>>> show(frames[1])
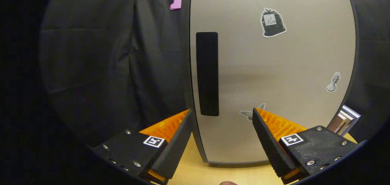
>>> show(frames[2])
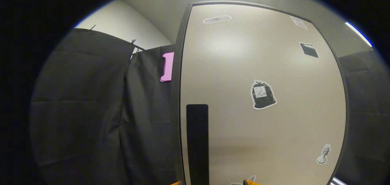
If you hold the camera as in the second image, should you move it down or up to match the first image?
Down.

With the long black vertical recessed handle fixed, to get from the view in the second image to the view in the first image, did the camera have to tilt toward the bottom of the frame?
Yes.

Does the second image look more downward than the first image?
No.

